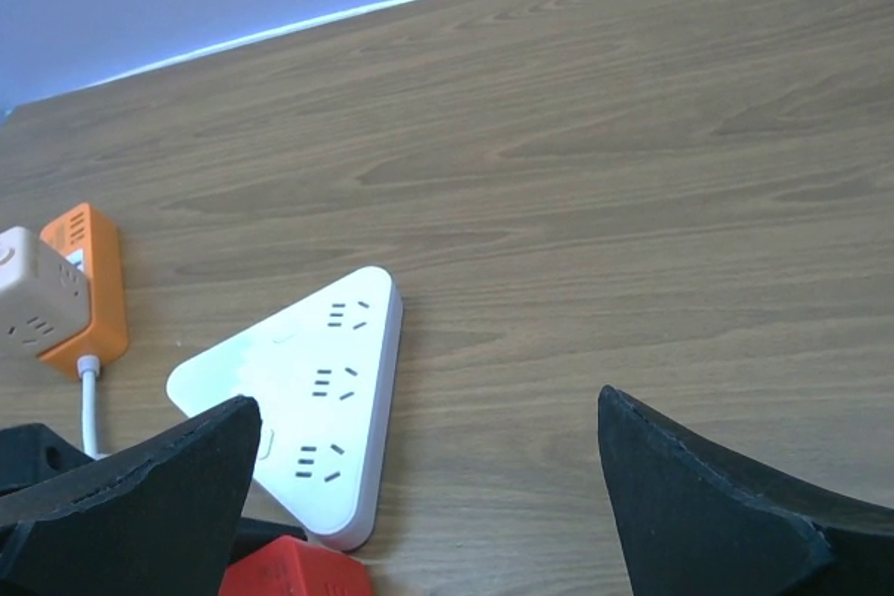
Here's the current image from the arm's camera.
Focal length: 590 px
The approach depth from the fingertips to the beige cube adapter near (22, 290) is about 0.164 meters.
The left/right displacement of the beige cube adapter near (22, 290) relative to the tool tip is 0.251 meters left.
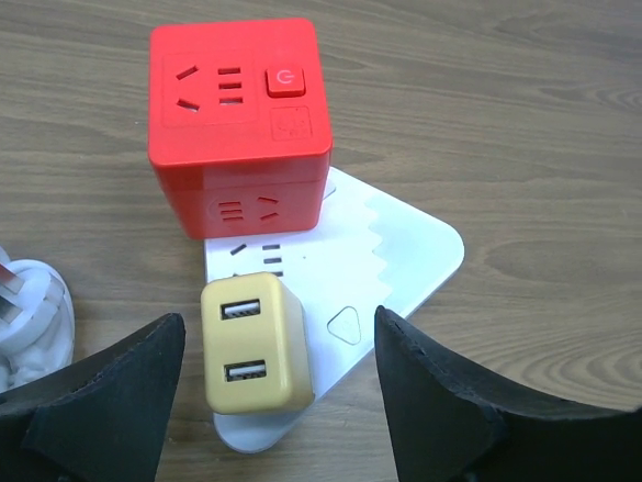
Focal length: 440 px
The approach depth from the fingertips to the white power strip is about 0.053 meters.
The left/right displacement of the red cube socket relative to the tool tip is 0.012 meters left.
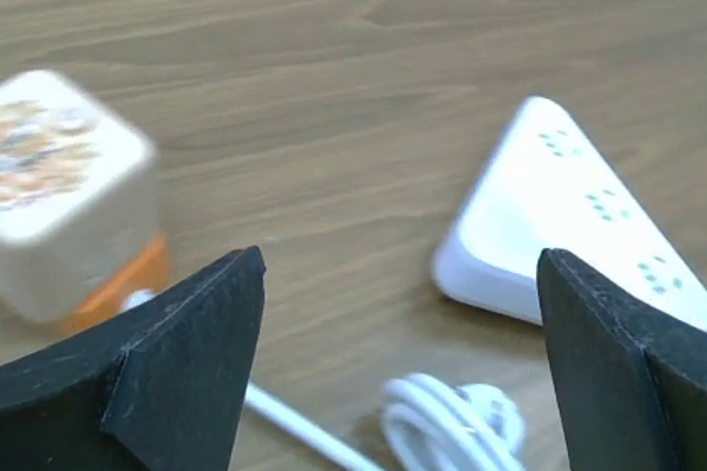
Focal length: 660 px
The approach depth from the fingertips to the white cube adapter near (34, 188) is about 0.044 meters.
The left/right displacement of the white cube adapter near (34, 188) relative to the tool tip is 0.114 meters left.
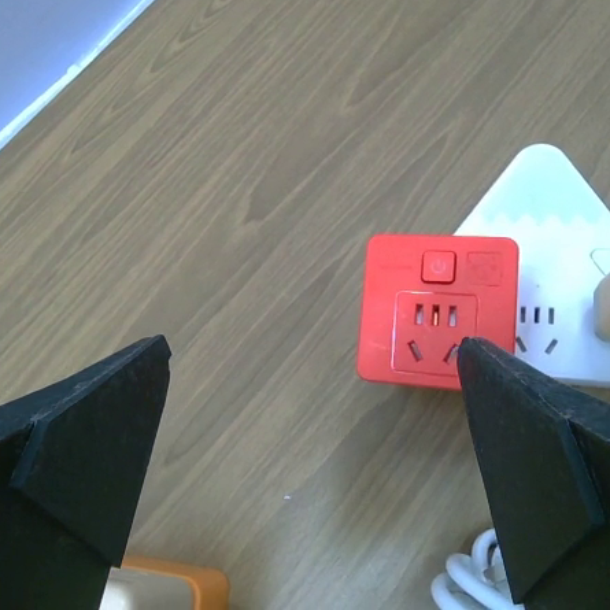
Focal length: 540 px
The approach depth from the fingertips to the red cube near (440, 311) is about 0.040 meters.
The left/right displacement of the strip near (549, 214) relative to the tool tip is 0.110 meters right.
